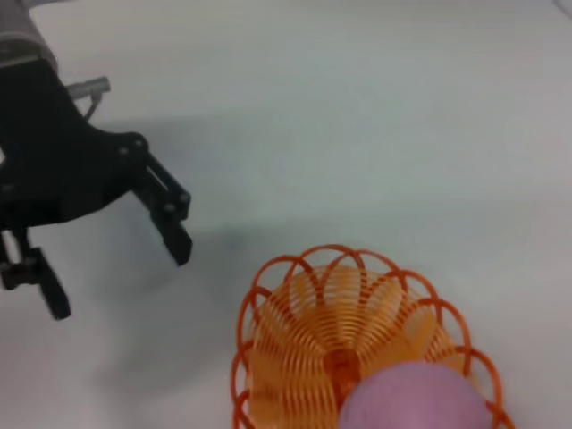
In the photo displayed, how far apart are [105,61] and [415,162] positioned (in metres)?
0.331

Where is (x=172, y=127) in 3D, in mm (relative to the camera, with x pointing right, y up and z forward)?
(-104, 77, 470)

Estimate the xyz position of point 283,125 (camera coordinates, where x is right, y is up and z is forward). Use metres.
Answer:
(-0.007, 0.078, 0.465)

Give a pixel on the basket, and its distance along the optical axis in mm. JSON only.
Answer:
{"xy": [331, 332], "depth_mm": 310}

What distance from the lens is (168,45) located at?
568mm

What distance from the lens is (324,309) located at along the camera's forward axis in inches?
12.43

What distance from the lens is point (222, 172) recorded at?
0.427 m

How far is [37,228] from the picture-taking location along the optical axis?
0.393m

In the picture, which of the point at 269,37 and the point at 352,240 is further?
the point at 269,37

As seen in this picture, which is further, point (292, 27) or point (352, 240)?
point (292, 27)

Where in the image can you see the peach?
[416,399]

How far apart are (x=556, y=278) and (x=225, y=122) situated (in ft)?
0.935

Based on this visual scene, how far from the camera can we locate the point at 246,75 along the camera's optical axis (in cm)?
52.2

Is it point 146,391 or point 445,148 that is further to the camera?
point 445,148

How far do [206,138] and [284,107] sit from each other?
7.7 cm

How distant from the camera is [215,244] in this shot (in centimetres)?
37.6

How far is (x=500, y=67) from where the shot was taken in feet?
1.677

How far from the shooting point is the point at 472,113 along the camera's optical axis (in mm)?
466

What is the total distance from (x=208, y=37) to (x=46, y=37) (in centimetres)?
17.7
